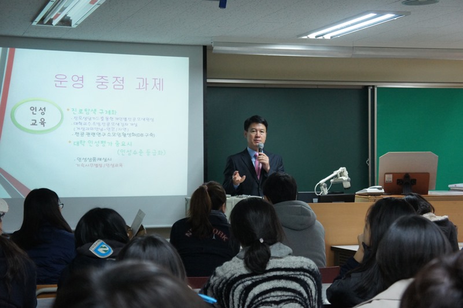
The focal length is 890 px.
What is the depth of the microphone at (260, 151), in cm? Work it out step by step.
Edge pixels: (260, 142), (260, 166)
Actual size across the line of sight ≈ 18.1 cm
Size in the image = 166 - 142 = 24 px
Distance = focal length × actual size / size in the image = 890 × 18.1 / 24 = 671.2 cm
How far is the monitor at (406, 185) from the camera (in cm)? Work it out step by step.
Edge pixels: (383, 183), (429, 183)
Actual size across the line of sight ≈ 35.6 cm
Size in the image = 429 - 383 = 46 px
Distance = focal length × actual size / size in the image = 890 × 35.6 / 46 = 688.8 cm
